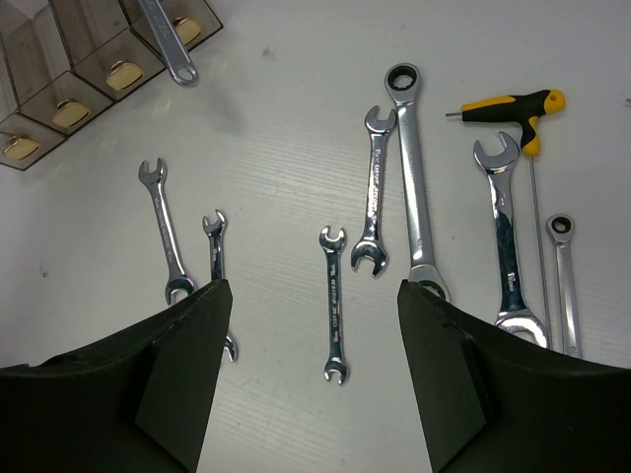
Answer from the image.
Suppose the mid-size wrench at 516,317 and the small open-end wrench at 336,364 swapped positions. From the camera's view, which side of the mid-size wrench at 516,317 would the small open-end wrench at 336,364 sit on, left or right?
right
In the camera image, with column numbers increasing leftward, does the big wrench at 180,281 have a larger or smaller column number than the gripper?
larger
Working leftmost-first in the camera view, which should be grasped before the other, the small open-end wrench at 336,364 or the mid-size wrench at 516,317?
the small open-end wrench
